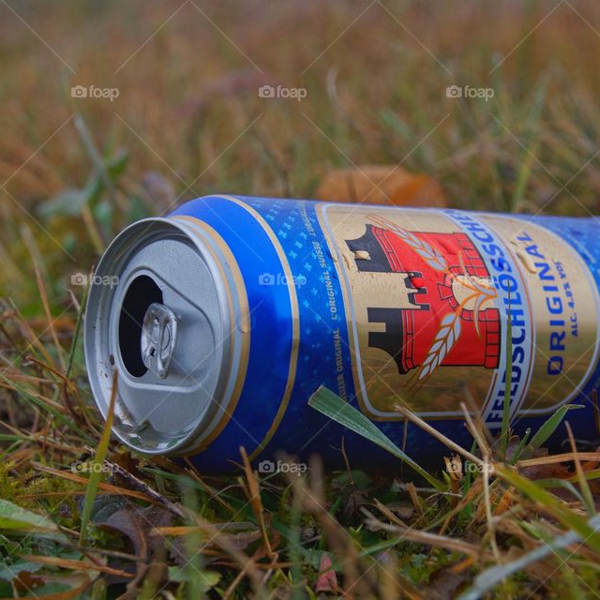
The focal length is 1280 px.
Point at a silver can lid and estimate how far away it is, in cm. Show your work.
Location: (161, 335)
Endpoints: (157, 218), (163, 453)
Apparent size = √((163 - 157)² + (453 - 218)²) = 235 px
Physical size ≈ 5.5 cm
Depth = focal length · physical size / apparent size = 1280 · 5.5 / 235 = 30.0 cm
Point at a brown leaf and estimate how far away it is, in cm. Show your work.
Location: (381, 187)
Endpoints: (321, 183), (442, 190)
Apparent size = √((442 - 321)² + (190 - 183)²) = 121 px
Physical size ≈ 4.1 cm
Depth = focal length · physical size / apparent size = 1280 · 4.1 / 121 = 43.4 cm
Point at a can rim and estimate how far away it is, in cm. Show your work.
Location: (106, 346)
Endpoints: (140, 220), (145, 453)
Apparent size = √((145 - 140)² + (453 - 220)²) = 233 px
Physical size ≈ 5.6 cm
Depth = focal length · physical size / apparent size = 1280 · 5.6 / 233 = 30.8 cm
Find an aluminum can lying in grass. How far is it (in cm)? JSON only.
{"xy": [376, 327], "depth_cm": 28.8}
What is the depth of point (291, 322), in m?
0.28
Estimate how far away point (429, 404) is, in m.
0.30
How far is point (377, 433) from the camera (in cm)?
28.6
